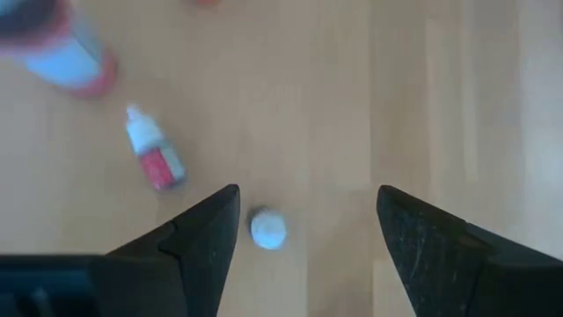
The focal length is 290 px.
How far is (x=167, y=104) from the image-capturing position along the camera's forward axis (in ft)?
0.549

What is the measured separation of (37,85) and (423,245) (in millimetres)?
196

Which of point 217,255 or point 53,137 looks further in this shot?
point 53,137

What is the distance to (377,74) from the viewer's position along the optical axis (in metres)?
0.202

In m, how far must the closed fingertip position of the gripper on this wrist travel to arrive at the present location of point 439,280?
0.050

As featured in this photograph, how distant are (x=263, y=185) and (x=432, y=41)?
0.168m

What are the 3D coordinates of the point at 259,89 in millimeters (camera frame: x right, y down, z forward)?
(-14, -44, 181)

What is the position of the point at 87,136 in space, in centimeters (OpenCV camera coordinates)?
(-10.7, -1.2, 15.6)

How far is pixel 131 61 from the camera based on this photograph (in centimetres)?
16.4

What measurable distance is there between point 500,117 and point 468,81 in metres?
0.040

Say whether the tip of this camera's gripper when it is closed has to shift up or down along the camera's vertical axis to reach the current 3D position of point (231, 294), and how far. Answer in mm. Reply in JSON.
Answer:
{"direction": "down", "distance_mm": 62}

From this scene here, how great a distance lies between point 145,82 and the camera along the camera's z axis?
16.5 cm

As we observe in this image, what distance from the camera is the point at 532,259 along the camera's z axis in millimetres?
58

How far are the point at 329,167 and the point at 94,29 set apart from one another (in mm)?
162

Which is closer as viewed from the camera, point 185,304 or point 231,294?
point 185,304

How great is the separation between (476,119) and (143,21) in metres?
0.244

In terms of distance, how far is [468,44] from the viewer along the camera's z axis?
0.733ft

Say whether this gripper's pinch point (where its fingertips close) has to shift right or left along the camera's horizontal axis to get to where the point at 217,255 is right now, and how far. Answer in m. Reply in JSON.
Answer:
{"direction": "left", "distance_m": 0.030}

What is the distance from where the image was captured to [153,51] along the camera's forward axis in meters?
0.167

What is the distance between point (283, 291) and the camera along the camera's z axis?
175 mm

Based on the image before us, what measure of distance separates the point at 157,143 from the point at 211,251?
3.74 inches

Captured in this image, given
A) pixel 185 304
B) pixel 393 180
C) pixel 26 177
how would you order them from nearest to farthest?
1. pixel 185 304
2. pixel 26 177
3. pixel 393 180

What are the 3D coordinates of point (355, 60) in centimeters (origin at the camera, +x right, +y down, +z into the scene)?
(5.2, -6.8, 19.9)

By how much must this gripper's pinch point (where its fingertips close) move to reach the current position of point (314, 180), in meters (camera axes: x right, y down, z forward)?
(0.011, -0.004, 0.076)

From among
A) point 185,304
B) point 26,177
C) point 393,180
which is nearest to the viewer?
point 185,304

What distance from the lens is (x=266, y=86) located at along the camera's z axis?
182 mm
